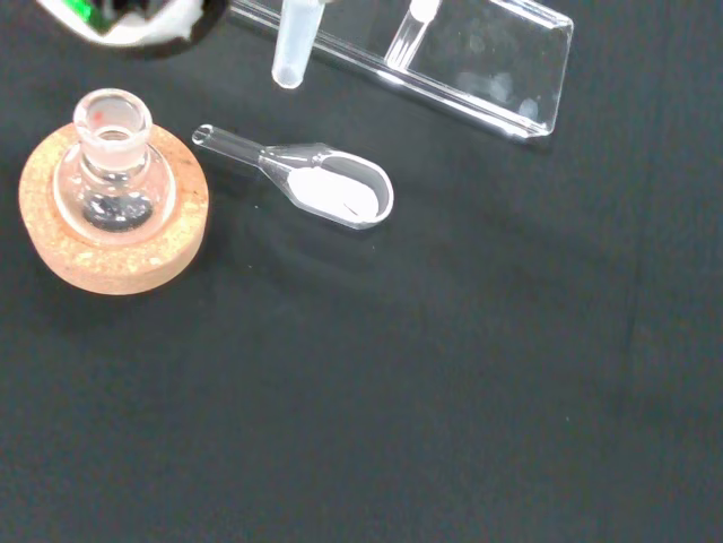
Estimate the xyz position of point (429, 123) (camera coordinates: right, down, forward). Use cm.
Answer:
(3.9, -8.8, 41.0)

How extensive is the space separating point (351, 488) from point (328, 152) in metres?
0.167

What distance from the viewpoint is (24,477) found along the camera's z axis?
11.36 inches

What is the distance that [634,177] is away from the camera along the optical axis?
443 millimetres

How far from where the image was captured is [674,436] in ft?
1.275

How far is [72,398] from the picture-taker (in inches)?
11.96

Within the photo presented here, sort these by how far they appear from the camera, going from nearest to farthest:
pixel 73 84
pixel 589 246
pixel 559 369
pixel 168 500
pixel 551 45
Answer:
pixel 168 500 → pixel 73 84 → pixel 559 369 → pixel 589 246 → pixel 551 45

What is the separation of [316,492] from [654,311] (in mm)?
229

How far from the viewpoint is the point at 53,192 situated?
0.988ft

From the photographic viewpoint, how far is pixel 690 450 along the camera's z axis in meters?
0.388

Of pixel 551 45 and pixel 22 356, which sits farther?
pixel 551 45

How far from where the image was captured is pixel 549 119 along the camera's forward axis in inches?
17.19

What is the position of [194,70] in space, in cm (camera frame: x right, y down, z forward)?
(-9.2, -10.9, 37.5)

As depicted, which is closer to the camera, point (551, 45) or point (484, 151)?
point (484, 151)

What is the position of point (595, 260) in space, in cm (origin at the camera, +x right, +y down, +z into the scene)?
(13.8, -0.7, 41.3)

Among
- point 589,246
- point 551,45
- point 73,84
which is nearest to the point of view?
point 73,84

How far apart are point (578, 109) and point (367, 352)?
0.223m

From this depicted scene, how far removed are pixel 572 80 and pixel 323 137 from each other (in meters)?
0.180

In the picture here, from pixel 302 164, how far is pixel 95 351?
5.28 inches

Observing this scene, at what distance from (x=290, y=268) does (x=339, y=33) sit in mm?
153

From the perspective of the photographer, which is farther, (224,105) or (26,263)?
(224,105)

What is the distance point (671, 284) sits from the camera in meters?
0.423

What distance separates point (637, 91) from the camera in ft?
1.539
